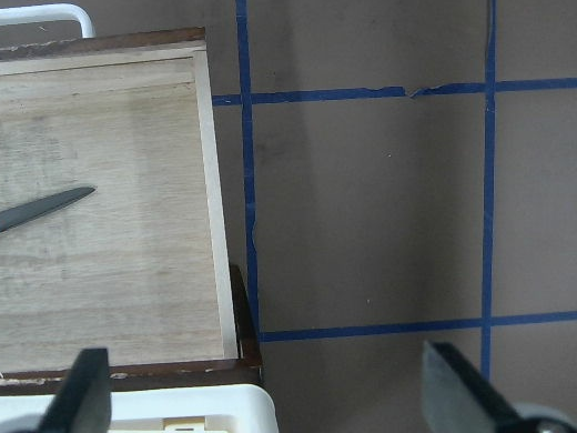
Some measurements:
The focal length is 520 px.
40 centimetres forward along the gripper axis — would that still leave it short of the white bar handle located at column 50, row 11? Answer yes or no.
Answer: no
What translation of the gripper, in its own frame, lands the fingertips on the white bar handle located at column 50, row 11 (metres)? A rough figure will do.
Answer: 0.13 to the left, then 0.14 up, then 0.20 forward
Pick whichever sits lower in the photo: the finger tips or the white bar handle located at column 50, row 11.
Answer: the finger tips
